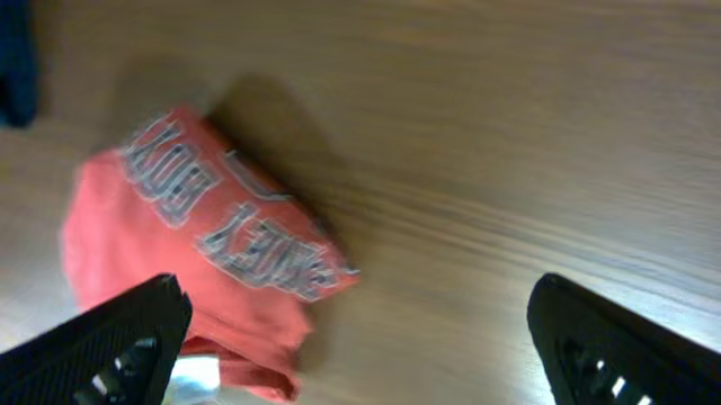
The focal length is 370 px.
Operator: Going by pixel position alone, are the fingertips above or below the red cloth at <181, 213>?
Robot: In the picture, the fingertips are below the red cloth at <181, 213>.
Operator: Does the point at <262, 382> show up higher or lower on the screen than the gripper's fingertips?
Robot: The point at <262, 382> is lower in the frame.
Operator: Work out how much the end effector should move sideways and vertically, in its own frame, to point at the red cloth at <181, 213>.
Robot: It's 12.2 centimetres to the left and 4.1 centimetres down.
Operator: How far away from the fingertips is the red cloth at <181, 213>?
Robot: 20.1 centimetres from the fingertips.
